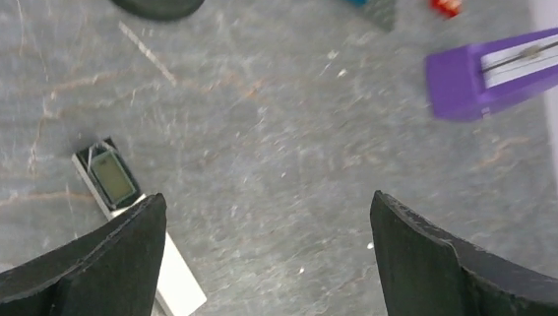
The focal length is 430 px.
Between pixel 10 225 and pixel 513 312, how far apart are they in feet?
1.072

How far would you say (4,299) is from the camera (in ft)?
0.204

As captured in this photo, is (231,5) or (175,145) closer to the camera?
(175,145)

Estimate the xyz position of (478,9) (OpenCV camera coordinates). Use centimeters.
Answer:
(33.9, -25.3, 71.5)

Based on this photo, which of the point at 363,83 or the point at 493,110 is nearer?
the point at 363,83

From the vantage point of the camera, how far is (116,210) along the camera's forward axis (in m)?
0.328

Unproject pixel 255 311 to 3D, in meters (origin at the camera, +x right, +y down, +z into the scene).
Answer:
(-0.022, 0.141, 0.390)

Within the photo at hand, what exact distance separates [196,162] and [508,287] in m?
0.333

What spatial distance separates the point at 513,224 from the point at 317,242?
14.99 inches

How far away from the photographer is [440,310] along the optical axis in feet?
0.297

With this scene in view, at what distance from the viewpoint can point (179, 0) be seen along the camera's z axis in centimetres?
38.8

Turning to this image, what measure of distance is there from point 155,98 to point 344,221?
0.238 m

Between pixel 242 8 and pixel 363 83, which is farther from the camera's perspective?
pixel 363 83

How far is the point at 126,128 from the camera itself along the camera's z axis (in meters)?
0.355

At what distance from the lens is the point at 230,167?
402mm

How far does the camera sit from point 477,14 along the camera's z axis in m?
0.709

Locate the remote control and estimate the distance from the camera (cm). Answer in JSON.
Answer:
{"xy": [109, 180], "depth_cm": 32.2}

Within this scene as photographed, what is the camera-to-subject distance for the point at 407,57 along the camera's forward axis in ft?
1.913
